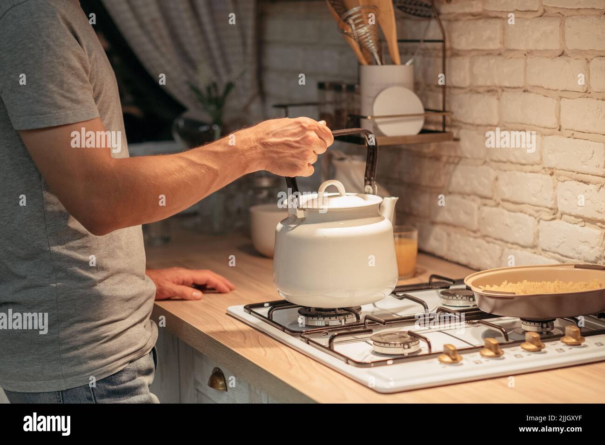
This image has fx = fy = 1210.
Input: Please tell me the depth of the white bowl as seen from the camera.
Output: About 2.49 m.
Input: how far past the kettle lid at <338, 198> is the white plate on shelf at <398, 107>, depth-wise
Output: 0.36 m, approximately.
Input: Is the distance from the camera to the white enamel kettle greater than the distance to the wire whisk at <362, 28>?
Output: no
